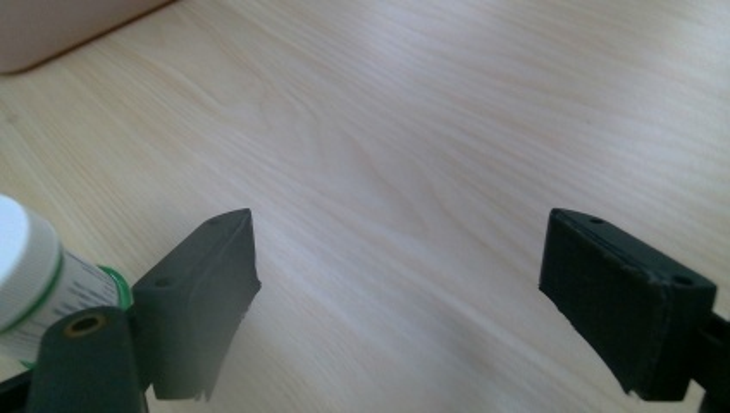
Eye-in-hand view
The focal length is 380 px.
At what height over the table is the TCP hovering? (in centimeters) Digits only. 4.5
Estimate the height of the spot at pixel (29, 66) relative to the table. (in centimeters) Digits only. 0.0
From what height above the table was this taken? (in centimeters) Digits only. 14.4
